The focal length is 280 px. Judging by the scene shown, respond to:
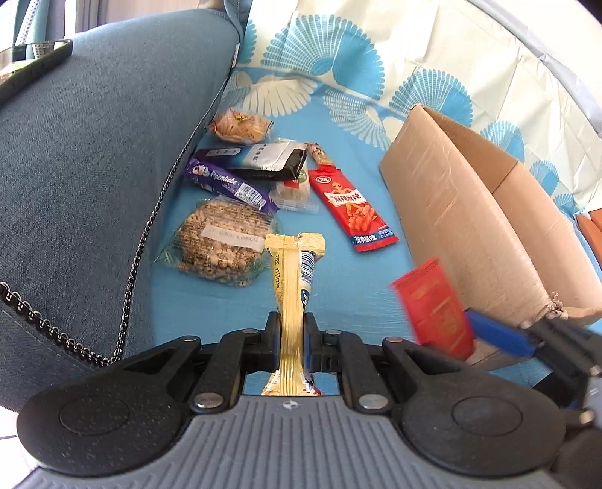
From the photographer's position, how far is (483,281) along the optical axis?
0.21 meters

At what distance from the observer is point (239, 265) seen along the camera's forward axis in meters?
0.22

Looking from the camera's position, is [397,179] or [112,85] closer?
[112,85]

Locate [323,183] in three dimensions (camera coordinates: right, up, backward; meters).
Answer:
(0.039, 0.086, -0.347)

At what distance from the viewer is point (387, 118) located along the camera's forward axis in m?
0.55

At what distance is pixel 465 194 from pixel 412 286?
159 millimetres

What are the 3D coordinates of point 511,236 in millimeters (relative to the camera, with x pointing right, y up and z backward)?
(186, 12, -184)

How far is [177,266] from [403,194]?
0.972ft

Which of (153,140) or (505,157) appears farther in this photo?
(505,157)

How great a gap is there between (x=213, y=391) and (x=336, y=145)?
0.44 meters

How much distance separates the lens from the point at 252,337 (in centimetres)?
10.0

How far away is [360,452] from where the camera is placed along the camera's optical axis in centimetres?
4.3

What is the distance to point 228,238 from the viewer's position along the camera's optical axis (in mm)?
226

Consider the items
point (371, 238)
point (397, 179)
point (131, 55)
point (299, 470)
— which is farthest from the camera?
point (397, 179)

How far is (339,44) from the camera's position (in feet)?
1.47

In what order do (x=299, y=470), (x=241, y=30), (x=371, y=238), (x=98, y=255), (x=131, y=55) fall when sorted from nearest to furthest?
(x=299, y=470)
(x=98, y=255)
(x=131, y=55)
(x=371, y=238)
(x=241, y=30)

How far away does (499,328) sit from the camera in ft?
0.45

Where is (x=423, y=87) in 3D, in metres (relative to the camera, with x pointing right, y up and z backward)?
(0.303, 0.380, -0.516)

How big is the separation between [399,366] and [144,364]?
78 millimetres

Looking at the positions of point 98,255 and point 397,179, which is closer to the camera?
point 98,255

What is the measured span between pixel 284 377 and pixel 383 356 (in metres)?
0.06

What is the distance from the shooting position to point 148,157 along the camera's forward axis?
0.568 ft

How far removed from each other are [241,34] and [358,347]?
1.945ft
